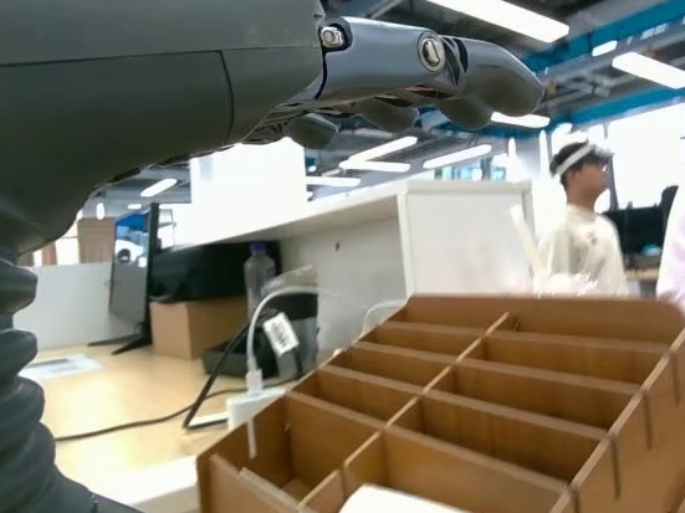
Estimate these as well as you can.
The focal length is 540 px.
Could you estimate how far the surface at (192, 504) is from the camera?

14.6 inches

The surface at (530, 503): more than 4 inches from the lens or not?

yes

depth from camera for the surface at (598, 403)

7.8 inches

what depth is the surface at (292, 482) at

12.7 inches

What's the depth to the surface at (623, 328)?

9.3 inches

